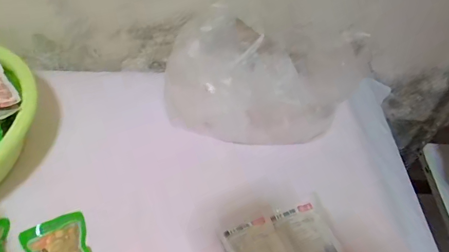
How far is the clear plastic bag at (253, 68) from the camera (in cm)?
58.2
